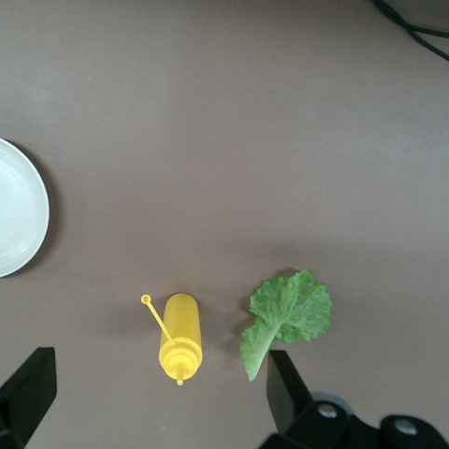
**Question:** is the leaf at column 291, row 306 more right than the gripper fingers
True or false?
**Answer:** True

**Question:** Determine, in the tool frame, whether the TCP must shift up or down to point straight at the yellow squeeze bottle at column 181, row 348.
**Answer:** Down

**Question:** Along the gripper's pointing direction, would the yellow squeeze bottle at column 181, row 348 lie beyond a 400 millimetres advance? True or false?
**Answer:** False

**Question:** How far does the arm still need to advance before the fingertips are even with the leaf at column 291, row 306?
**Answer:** Approximately 0.333 metres

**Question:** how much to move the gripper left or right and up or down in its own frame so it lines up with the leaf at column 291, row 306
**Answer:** Right by 0.158 metres, down by 0.092 metres

